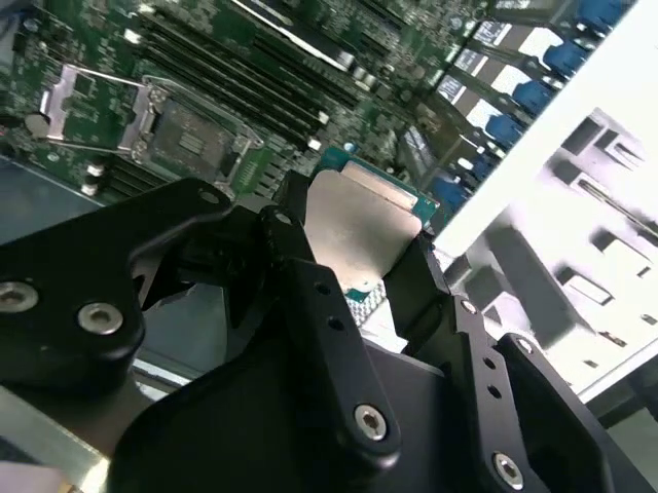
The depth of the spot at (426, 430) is 74 mm.
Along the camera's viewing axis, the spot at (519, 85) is 200 mm out.
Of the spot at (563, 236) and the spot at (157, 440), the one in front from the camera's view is the spot at (157, 440).
